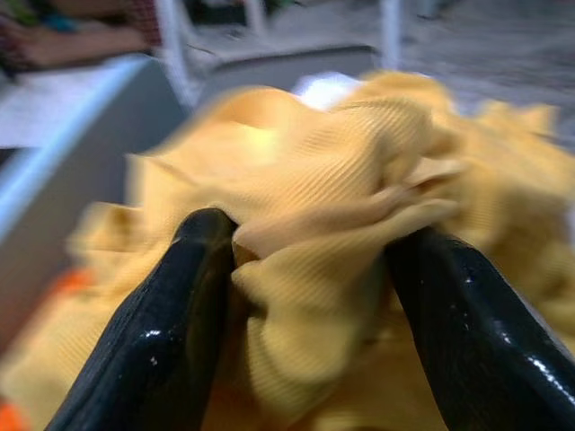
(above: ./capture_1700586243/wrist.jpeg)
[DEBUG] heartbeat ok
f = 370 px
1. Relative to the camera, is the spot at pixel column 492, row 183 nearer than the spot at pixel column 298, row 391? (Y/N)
N
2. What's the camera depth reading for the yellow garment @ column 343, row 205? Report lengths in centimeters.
7.1 cm
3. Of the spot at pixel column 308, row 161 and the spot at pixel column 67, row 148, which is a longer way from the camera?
the spot at pixel column 67, row 148
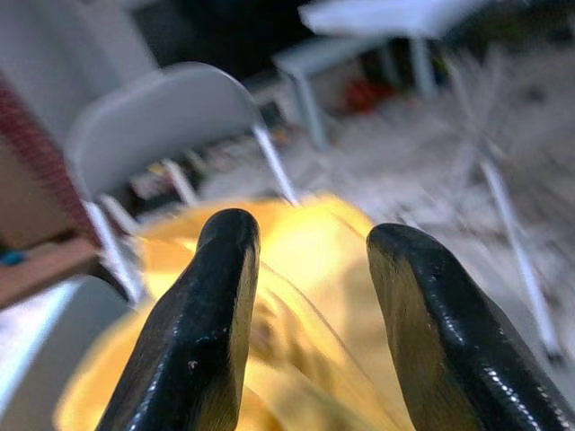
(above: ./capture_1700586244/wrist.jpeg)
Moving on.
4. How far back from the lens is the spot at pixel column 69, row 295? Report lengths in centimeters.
38.1 cm
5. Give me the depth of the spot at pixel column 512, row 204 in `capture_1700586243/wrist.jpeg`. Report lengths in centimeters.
10.6 cm
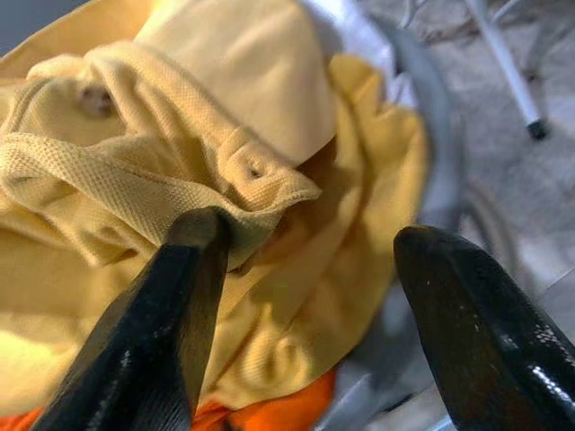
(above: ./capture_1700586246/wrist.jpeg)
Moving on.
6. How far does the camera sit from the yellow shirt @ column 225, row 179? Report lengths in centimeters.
12.3 cm
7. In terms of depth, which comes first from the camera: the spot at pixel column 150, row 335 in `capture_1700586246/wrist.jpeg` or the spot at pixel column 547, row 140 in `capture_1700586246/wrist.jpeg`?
the spot at pixel column 150, row 335 in `capture_1700586246/wrist.jpeg`
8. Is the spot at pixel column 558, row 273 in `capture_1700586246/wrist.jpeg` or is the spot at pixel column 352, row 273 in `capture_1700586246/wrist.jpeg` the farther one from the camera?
the spot at pixel column 558, row 273 in `capture_1700586246/wrist.jpeg`
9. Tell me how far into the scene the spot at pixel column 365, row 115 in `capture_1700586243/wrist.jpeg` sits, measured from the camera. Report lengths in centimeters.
8.2 cm
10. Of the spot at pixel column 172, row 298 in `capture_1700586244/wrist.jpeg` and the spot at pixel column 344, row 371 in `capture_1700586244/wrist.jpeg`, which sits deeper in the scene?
the spot at pixel column 344, row 371 in `capture_1700586244/wrist.jpeg`
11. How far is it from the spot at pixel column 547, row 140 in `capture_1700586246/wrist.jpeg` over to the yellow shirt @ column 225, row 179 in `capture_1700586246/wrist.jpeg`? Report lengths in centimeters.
83.5 cm
